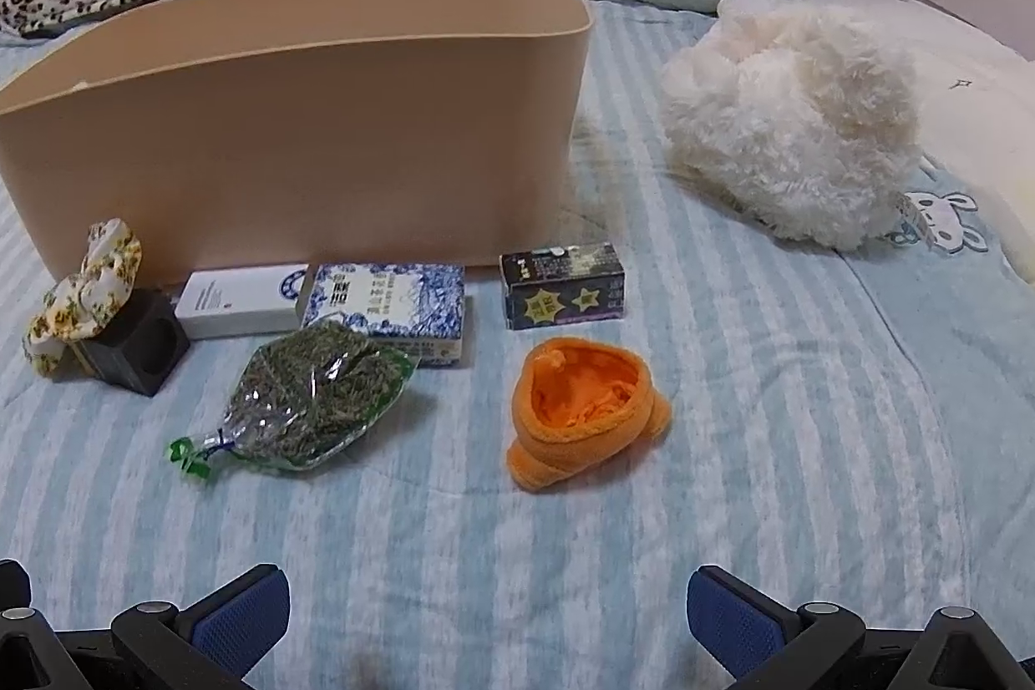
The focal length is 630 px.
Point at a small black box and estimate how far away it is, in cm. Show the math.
Location: (553, 286)
Endpoints: (559, 247), (568, 323)
Size in the image = sqrt((568 - 559)**2 + (323 - 247)**2) = 77 px
Actual size ~ 3.2 cm
Depth = focal length * actual size / size in the image = 630 * 3.2 / 77 = 26.2 cm
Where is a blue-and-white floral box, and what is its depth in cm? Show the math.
Location: (409, 306)
Endpoints: (303, 314), (464, 314)
Size in the image = 464 - 303 = 161 px
Actual size ~ 6.2 cm
Depth = focal length * actual size / size in the image = 630 * 6.2 / 161 = 24.3 cm
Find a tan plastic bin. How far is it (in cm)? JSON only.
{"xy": [386, 114], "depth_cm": 20.4}
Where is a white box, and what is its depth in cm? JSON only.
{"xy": [247, 298], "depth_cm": 24.2}
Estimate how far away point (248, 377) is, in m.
0.215
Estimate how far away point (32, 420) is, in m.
0.218
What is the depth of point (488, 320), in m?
0.260
